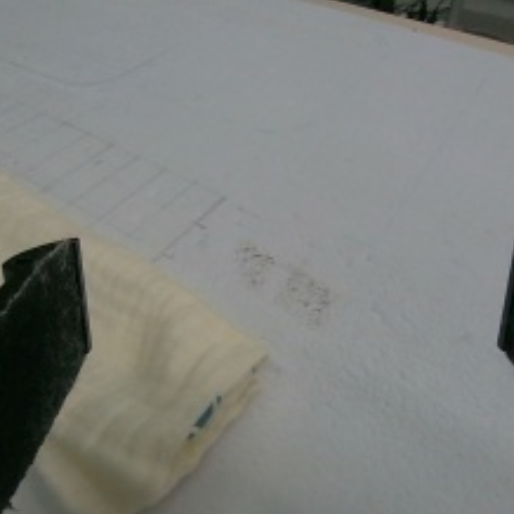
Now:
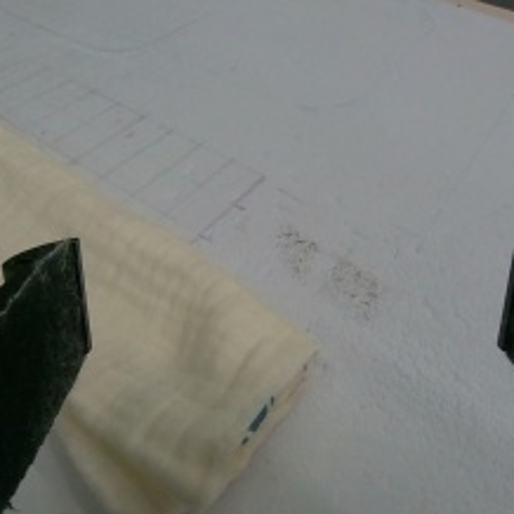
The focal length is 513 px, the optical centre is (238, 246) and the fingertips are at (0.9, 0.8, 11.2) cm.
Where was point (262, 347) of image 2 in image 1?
[213, 353]
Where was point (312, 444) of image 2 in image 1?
[264, 442]
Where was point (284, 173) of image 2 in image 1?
[243, 192]
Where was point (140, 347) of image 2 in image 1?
[102, 359]
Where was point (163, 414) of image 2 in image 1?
[117, 416]
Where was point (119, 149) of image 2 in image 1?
[87, 177]
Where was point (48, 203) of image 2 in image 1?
[17, 228]
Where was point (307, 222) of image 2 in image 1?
[265, 237]
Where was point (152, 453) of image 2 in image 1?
[105, 452]
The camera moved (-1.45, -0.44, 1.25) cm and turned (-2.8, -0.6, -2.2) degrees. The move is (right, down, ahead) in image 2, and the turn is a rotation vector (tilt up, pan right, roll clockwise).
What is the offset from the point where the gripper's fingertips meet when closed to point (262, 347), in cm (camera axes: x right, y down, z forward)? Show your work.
In image 1: (213, 353)
Lens distortion: small
Corrected for the turn = (213, 353) rotated by (2.8, 0.6, 2.2) degrees = (215, 326)
Parallax in x = 215 - 262 = -47 px
Pixels from centre = 215 - 238 = -23 px
Depth = (focal length * move right - pixels from centre * move ahead) / parallax = (513 * (-1.45) - (-23) * 1.25) / (-47) = (-743.85 - (-28.75)) / (-47) = -715.1 / (-47) = 15.2 cm
Right of the camera = (x - centre x) * depth / focal length = (262 - 238) * 15.2 / 513 = 0.7 cm
Down from the camera = (y - centre y) * depth / focal length = (347 - 246) * 15.2 / 513 = 3.0 cm
From the fingertips = (right, down, depth) - fingertips = (0.7, 3.0, 15.2) - (0.9, 0.8, 11.2) = (-0.2, 2.2, 4.0) cm
If I closed now, would that point be between the fingertips? no
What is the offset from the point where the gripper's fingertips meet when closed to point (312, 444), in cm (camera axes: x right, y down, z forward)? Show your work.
In image 1: (264, 442)
Lens distortion: small
Corrected for the turn = (264, 442) rotated by (2.8, 0.6, 2.2) degrees = (262, 415)
Parallax in x = 262 - 312 = -50 px
Pixels from centre = 262 - 238 = 24 px
Depth = (focal length * move right - pixels from centre * move ahead) / parallax = (513 * (-1.45) - 24 * 1.25) / (-50) = (-743.85 - 30) / (-50) = -773.85 / (-50) = 15.5 cm
Right of the camera = (x - centre x) * depth / focal length = (312 - 238) * 15.5 / 513 = 2.2 cm
Down from the camera = (y - centre y) * depth / focal length = (444 - 246) * 15.5 / 513 = 6.0 cm
From the fingertips = (right, down, depth) - fingertips = (2.2, 6.0, 15.5) - (0.9, 0.8, 11.2) = (1.3, 5.2, 4.3) cm
If I closed now, would that point be between the fingertips? no
